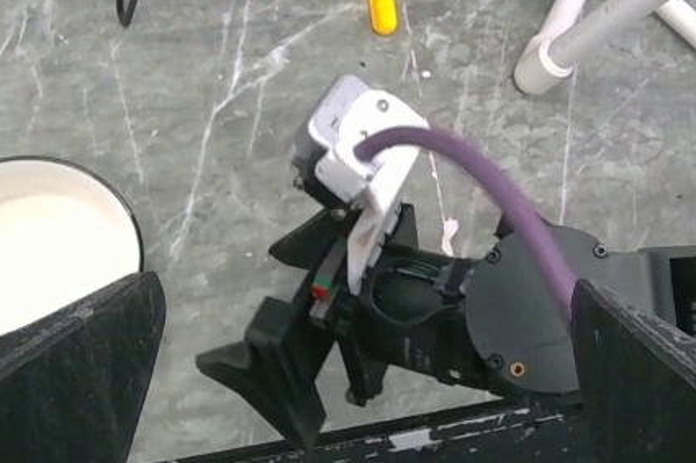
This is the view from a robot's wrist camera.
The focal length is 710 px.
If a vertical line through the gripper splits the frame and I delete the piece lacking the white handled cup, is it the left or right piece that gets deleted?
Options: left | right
right
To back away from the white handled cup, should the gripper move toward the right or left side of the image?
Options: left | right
right
